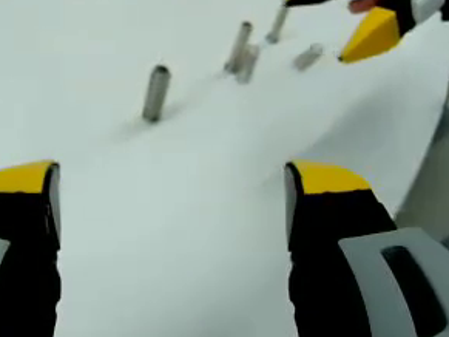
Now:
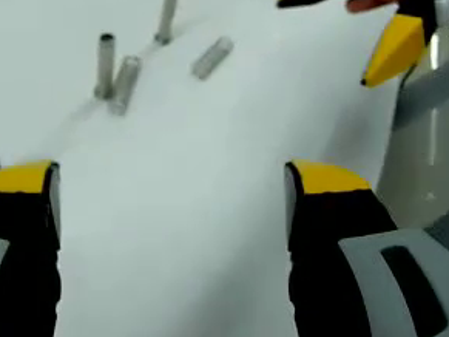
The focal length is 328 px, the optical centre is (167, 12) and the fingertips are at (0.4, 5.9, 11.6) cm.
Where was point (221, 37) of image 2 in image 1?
[314, 45]
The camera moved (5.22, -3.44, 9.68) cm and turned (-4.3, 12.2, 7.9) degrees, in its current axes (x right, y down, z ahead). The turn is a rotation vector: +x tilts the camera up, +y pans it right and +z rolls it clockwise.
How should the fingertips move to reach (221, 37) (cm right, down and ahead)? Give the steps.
In image 1: (314, 45)
Lens distortion: noticeable, but triangulation still works here
Corrected for the turn = (314, 45) rotated by (4.3, -12.2, -7.9) degrees = (237, 4)
Parallax in y = 4 − 37 = -33 px
Pixels from centre = 4 − 12 = -8 px
Depth = (focal length × move down − pixels from centre × move ahead) / parallax = (328 × (-3.44) − (-8) × 9.68) / (-33) = (-1128.32 − (-77.44)) / (-33) = -1050.88 / (-33) = 31.8 cm
Right of the camera = (x − centre x) × depth / focal length = (221 − 167) × 31.8 / 328 = 5.2 cm
Down from the camera = (y − centre y) × depth / focal length = (37 − 12) × 31.8 / 328 = 2.4 cm
Offset = (right, down, depth) − fingertips = (5.2, 2.4, 31.8) − (0.4, 5.9, 11.6) = (4.8, -3.5, 20.2) cm
If I closed now, would that point be between the fingertips? no
